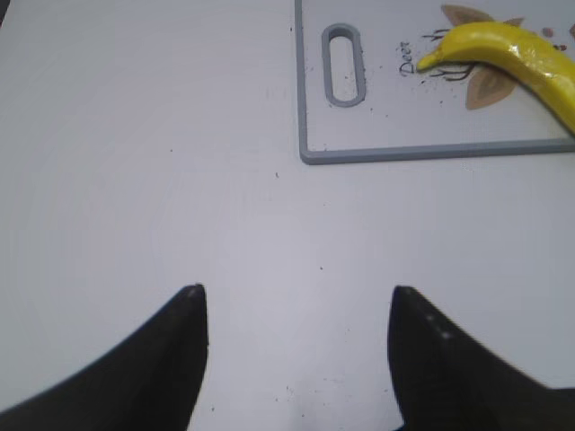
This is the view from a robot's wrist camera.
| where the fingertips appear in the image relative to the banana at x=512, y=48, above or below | below |
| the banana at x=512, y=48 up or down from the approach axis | up |
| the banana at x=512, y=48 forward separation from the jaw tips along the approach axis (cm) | 33.3 |
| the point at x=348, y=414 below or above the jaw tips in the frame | below |
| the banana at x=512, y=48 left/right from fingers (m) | right: 0.201 |
